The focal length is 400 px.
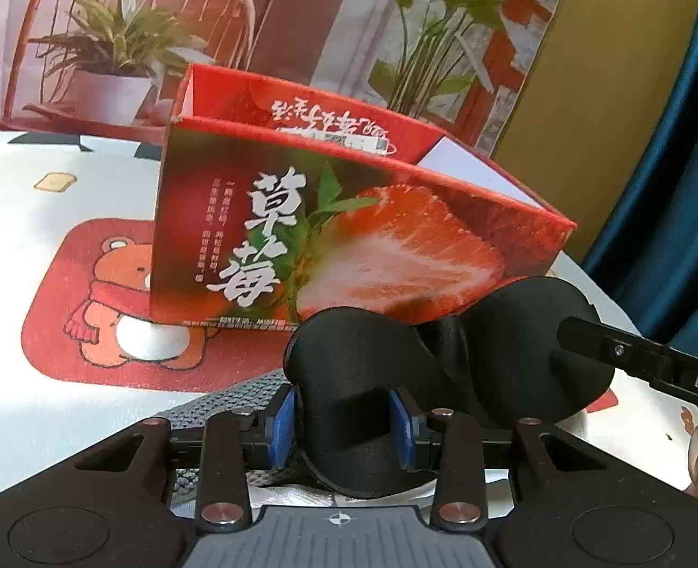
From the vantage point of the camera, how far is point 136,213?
0.322m

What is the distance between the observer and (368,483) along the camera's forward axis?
140 mm

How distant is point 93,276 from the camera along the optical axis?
0.240m

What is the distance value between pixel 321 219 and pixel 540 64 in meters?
0.718

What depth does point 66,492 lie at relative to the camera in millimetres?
53

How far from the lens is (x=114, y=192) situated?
1.108 ft

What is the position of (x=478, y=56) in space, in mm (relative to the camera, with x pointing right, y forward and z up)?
(241, 633, 422)

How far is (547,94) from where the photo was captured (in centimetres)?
67.7

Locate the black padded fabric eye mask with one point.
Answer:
[434,360]

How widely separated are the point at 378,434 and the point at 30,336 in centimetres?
20.2

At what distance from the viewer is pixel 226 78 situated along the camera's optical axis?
1.126 ft

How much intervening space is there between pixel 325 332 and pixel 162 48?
58.9 centimetres

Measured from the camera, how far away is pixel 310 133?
40.6cm

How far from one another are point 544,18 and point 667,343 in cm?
63.6

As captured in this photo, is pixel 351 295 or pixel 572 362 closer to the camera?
pixel 572 362

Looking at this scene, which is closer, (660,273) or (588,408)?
(588,408)

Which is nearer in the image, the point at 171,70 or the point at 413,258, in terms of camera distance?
the point at 413,258

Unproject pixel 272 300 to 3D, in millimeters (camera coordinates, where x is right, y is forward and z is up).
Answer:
(-47, 244, -10)
